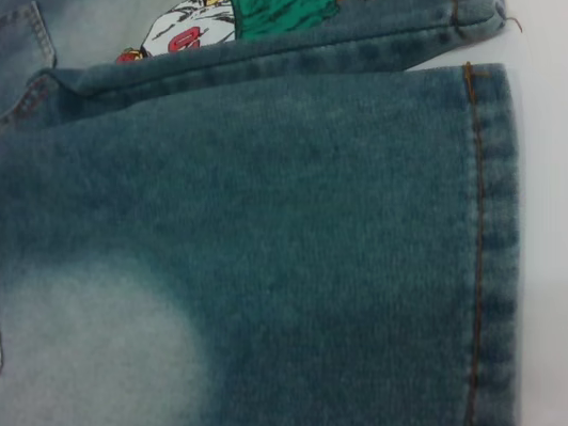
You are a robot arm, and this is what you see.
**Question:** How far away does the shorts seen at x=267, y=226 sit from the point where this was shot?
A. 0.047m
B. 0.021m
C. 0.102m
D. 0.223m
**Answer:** D

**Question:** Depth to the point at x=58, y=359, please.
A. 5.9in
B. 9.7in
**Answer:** B

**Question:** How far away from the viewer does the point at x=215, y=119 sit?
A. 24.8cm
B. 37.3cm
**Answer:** A

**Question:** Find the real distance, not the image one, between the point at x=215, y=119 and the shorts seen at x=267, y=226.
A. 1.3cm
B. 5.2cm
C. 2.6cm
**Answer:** B

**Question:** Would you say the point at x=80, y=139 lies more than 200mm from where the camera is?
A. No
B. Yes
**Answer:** B

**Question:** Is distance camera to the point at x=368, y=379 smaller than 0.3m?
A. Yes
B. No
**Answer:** A

